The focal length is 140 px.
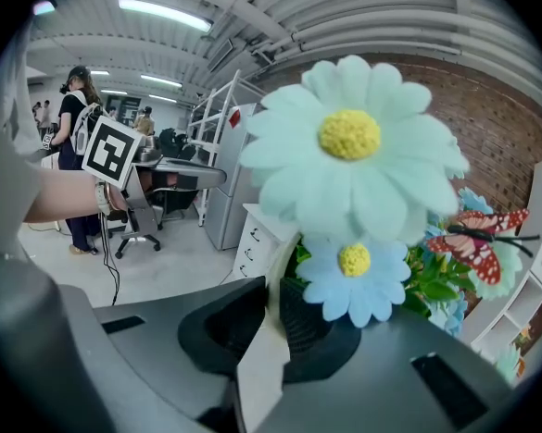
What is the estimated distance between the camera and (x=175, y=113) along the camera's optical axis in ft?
10.032

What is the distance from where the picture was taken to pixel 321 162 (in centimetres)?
5.9

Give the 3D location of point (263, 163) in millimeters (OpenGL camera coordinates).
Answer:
(-4, 25, -64)

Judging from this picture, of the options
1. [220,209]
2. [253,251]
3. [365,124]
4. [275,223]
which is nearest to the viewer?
[365,124]

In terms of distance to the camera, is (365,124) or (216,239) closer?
(365,124)

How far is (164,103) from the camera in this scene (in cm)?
273.3

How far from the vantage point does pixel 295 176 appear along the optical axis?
0.061 metres

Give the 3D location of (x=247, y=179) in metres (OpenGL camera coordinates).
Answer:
(-0.214, 0.344, -1.254)

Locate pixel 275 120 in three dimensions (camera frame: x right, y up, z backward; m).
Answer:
(0.002, 0.050, -0.065)

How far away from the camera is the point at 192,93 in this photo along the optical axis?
8.567 feet

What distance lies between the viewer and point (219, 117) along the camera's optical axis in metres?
1.338

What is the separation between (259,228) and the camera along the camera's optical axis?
948 millimetres

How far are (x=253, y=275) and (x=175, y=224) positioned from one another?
130.3 cm

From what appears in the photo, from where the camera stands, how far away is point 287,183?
2.42 inches

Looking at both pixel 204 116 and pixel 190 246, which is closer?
pixel 190 246

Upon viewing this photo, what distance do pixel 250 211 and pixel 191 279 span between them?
0.842m

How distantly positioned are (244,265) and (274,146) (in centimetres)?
118.2

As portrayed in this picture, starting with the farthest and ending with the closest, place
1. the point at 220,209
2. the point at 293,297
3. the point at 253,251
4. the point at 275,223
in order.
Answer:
the point at 220,209
the point at 253,251
the point at 275,223
the point at 293,297

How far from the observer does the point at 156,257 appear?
1143 millimetres

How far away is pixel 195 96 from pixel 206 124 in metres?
2.125

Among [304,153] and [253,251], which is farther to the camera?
[253,251]

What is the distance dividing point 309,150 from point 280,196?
0.085 feet

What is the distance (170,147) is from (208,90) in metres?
2.748
